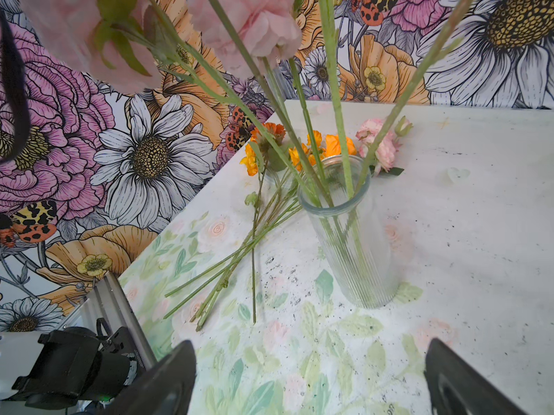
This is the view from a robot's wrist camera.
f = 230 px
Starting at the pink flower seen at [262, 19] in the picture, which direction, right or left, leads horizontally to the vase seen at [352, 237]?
Right
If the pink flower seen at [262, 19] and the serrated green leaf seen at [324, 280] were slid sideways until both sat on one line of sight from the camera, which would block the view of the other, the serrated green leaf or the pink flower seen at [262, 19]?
The pink flower
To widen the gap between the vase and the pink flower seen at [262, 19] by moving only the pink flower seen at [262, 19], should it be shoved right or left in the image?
Left
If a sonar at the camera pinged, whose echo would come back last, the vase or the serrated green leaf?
The serrated green leaf
